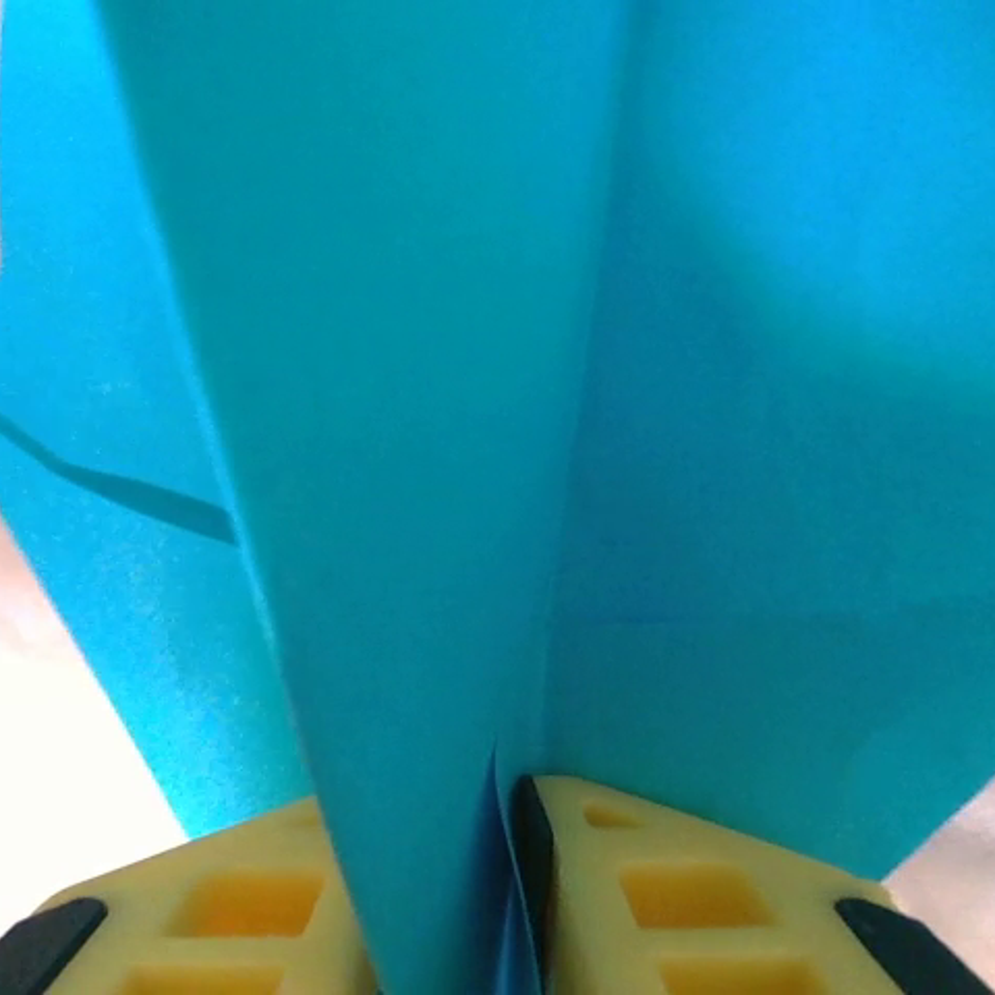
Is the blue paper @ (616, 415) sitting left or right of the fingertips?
right
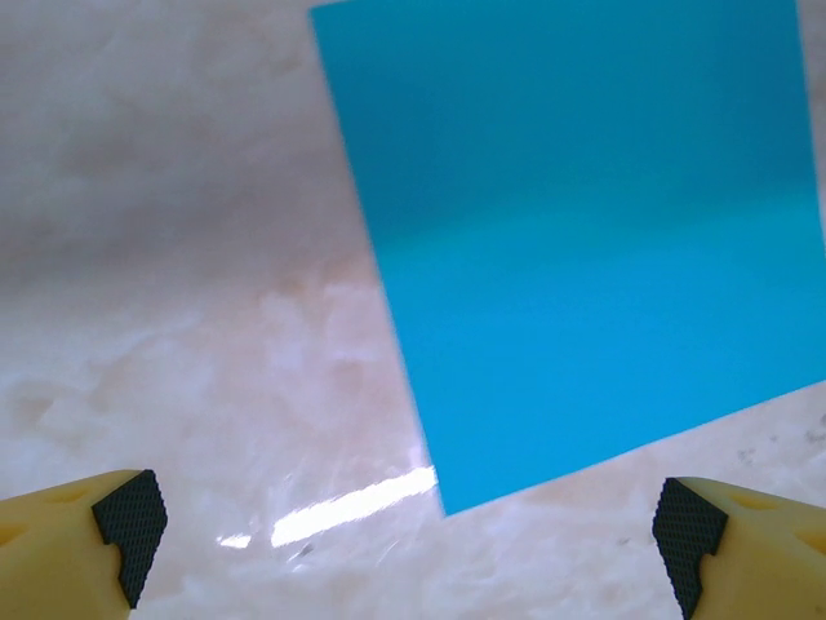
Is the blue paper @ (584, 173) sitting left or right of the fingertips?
right
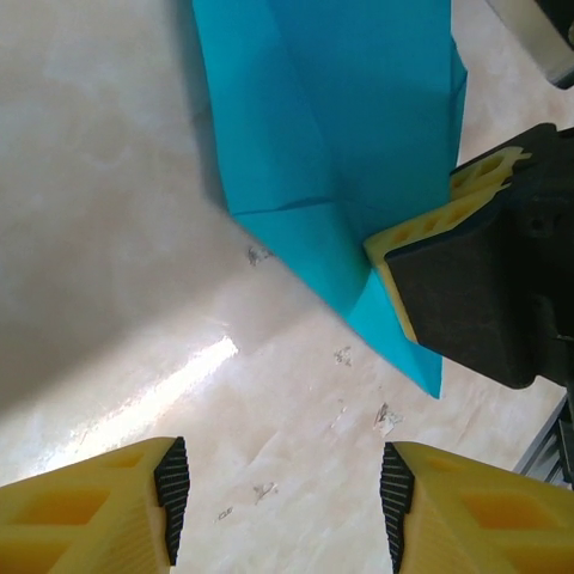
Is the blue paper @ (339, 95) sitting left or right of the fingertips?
right
